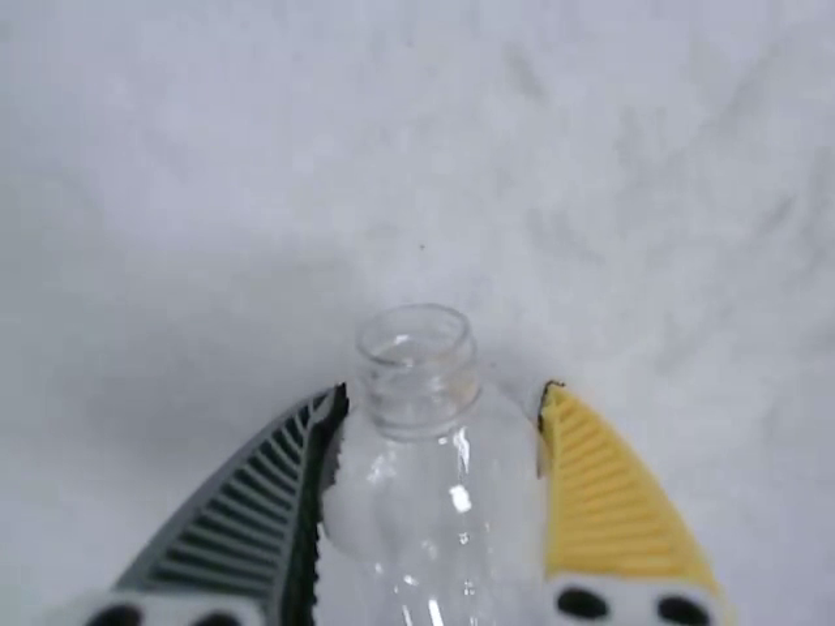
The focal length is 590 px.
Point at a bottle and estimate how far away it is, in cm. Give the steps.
Pixel: (436, 489)
Opposite edges: (326, 462), (541, 468)
Size in the image = sqrt((541 - 326)^2 + (468 - 462)^2) = 215 px
Actual size: about 4.9 cm
Depth = focal length * actual size / size in the image = 590 * 4.9 / 215 = 13.4 cm
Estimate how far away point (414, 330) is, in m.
0.132
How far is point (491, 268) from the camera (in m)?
0.125
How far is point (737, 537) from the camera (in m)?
0.146
